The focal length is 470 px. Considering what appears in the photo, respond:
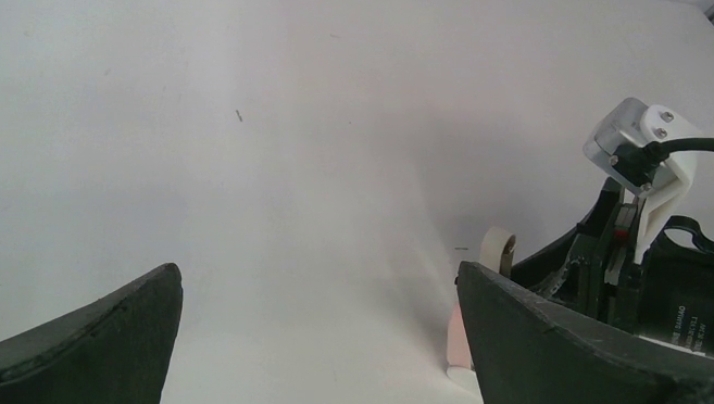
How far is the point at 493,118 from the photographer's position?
0.492 metres

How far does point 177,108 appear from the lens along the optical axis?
0.375 m

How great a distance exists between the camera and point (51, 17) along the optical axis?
38.2 cm

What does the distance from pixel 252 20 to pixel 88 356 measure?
16.88 inches

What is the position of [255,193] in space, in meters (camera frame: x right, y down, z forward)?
(-0.078, -0.006, 0.356)

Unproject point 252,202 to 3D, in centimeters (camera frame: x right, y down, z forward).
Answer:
(-7.9, 0.0, 35.1)

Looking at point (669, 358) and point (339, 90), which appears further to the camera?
point (339, 90)

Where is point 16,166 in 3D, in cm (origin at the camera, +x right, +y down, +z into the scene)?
(-23.4, -2.5, 30.7)

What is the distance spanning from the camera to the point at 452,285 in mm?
371

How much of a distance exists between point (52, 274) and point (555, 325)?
0.296m

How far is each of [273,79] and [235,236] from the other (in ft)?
0.535

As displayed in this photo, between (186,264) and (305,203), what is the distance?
4.04 inches

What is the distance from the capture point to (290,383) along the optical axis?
0.959 ft

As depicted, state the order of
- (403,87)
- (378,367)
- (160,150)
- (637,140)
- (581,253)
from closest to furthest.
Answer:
(637,140), (581,253), (378,367), (160,150), (403,87)

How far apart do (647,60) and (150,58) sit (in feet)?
2.051

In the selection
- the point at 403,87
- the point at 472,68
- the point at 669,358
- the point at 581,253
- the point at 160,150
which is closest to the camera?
the point at 669,358

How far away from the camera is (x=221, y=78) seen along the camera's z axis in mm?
405

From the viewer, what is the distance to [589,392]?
0.255ft

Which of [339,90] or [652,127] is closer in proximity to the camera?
[652,127]

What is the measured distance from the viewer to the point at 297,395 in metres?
0.289

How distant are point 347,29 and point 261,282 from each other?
0.297 meters

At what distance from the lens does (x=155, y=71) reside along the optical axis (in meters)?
0.387

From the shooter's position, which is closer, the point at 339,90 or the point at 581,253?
the point at 581,253
